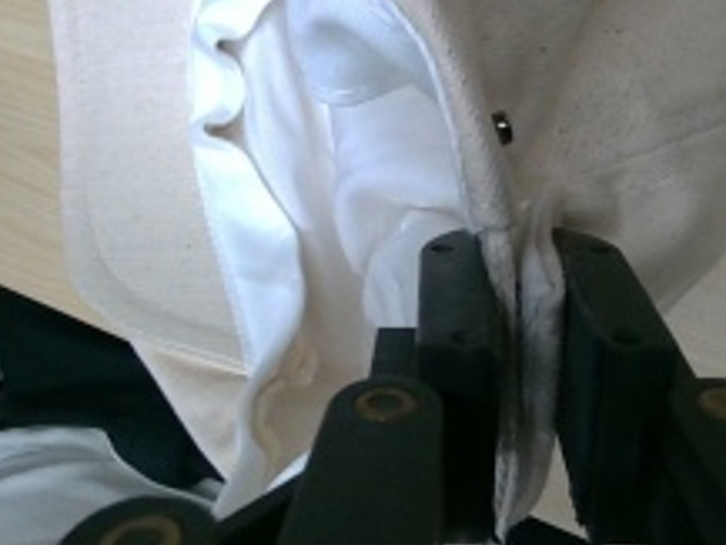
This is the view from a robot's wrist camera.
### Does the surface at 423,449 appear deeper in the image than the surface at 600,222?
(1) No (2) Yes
(1)

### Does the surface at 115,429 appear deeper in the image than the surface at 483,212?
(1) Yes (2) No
(1)

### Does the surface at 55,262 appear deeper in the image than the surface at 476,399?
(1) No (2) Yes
(2)

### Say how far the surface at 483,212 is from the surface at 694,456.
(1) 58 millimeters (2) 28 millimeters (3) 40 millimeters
(3)

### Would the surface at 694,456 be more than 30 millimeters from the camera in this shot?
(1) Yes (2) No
(1)

